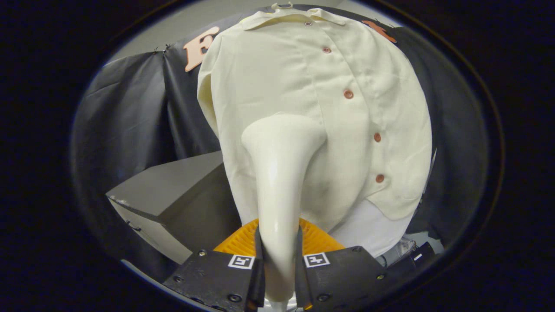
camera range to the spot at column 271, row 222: 10cm
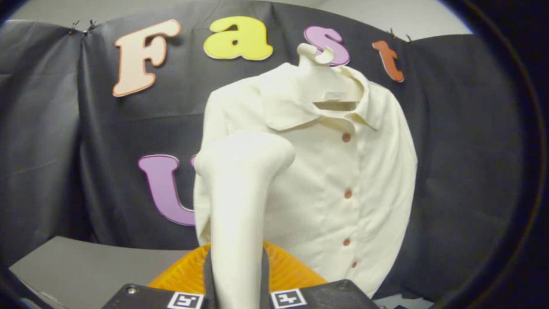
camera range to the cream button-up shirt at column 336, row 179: 28cm
